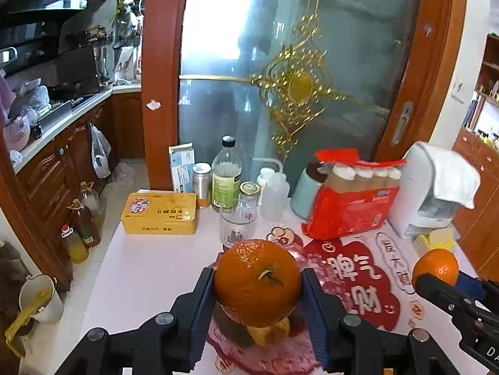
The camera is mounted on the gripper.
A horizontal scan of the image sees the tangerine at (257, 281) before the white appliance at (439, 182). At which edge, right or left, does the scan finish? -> Right
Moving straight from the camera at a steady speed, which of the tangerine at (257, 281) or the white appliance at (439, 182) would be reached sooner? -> The tangerine
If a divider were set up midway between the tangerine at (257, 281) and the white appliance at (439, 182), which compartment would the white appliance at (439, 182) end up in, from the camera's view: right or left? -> Right
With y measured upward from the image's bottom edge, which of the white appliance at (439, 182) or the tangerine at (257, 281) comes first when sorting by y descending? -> The white appliance
